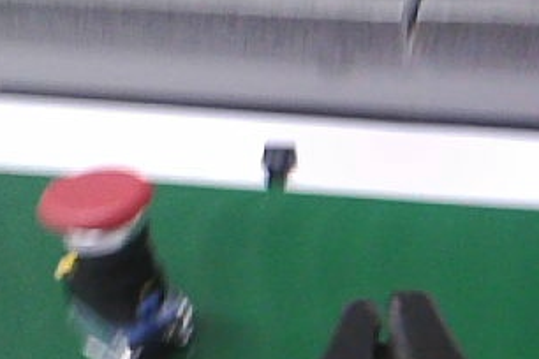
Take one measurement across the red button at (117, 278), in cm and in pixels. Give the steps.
True span ≈ 3.5 cm
Edge pixels: (64, 295), (160, 266)
Apparent span = sqrt((160 - 64)^2 + (295 - 266)^2) = 100 px
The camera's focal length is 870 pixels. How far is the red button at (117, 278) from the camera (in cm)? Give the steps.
Distance from the camera = focal length * true span / apparent span = 870 * 3.5 / 100 = 30.4 cm
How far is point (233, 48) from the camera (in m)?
0.591
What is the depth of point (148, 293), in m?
0.319
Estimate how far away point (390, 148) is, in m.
0.586
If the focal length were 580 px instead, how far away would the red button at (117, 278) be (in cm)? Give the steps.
Distance from the camera = focal length * true span / apparent span = 580 * 3.5 / 100 = 20.3 cm
